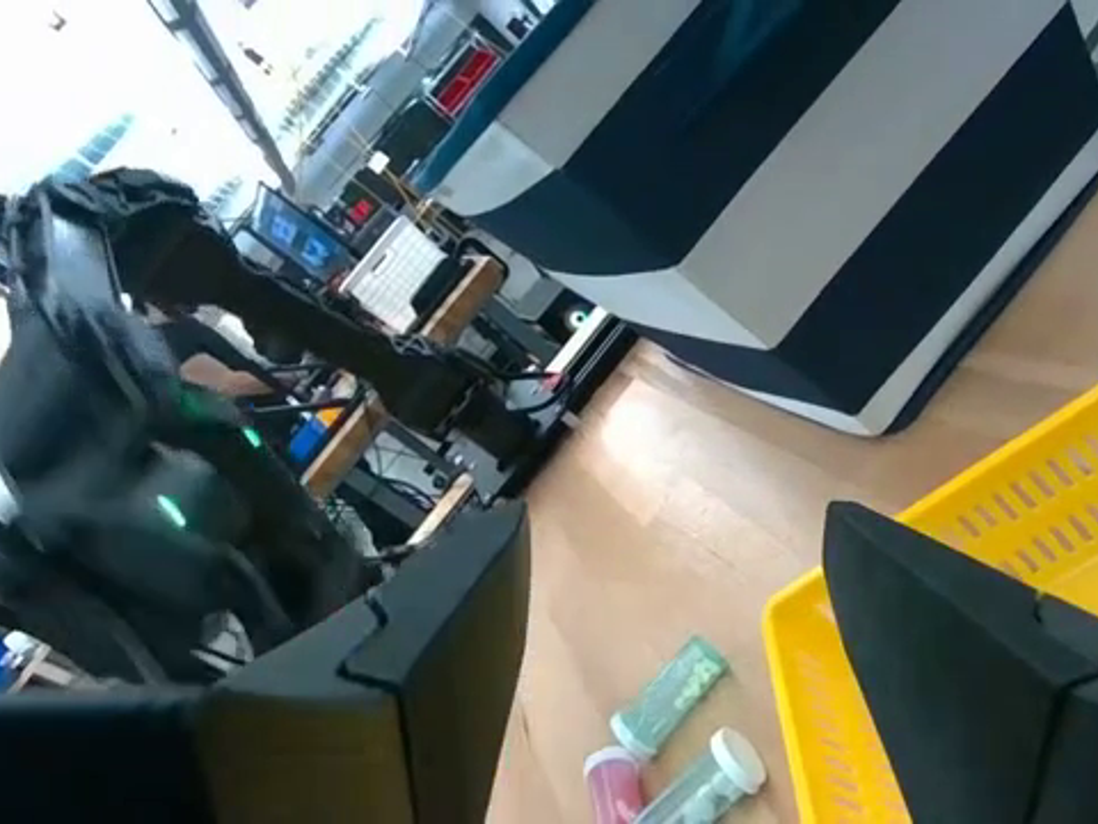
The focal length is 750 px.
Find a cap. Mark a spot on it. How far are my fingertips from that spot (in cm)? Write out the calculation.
Where the fingertips would meet: pixel (688, 534), depth ≈ 10.9 cm
Cap: pixel (735, 751), depth ≈ 31.2 cm
Ahead = object depth − fingertip depth = 31.2 − 10.9 = 20.3 cm
Right of the fingertips ≈ 4.0 cm
Down from the fingertips ≈ 12.7 cm
Distance = √(ahead² + right² + down²) = √(20.3² + 4.0² + 12.7²) = 24.3 cm
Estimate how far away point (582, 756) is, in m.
0.414
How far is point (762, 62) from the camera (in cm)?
29.6
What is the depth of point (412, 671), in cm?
6.1
